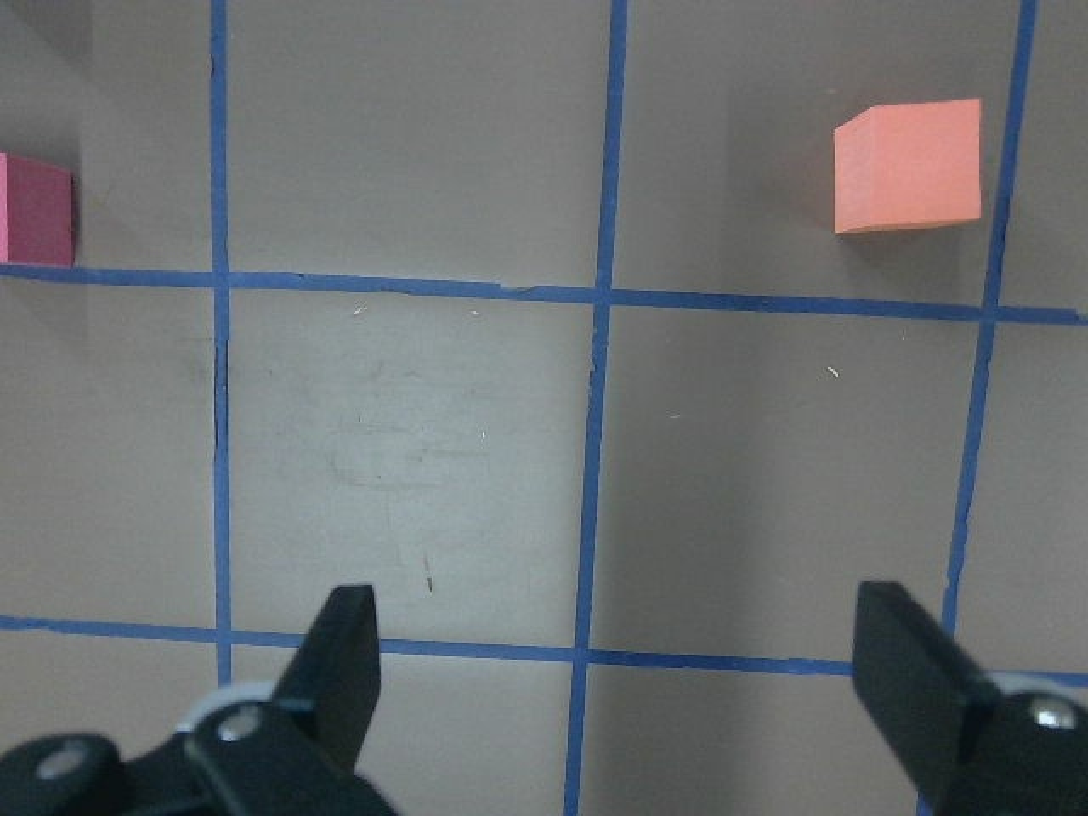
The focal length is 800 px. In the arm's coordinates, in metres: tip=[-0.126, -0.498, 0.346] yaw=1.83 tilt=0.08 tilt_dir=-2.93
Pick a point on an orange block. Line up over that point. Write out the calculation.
Orange block: at (905, 157)
Going straight down, the gripper lands at: (587, 399)
Offset right in the picture ≈ 0.171 m
Offset up in the picture ≈ 0.135 m
Picture right, in the arm's axes = (cos(yaw), sin(yaw)) = (cos(1.83), sin(1.83)) = (-0.256, 0.967)
Picture up, in the arm's axes = (-sin(yaw), cos(yaw)) = (-0.967, -0.256)
Move = offset right × picture right + offset up × picture up = 0.171 × (-0.256, 0.967) + 0.135 × (-0.967, -0.256) = (-0.174, 0.131) m
New position = tip + move = (-0.126, -0.498) + (-0.174, 0.131) = (-0.300, -0.367) m
Distance to move = √((-0.174)² + 0.131²) = 0.218 m
Lined up to begin with (within 0.02 m)? 0.218 ≥ 0.02, so no
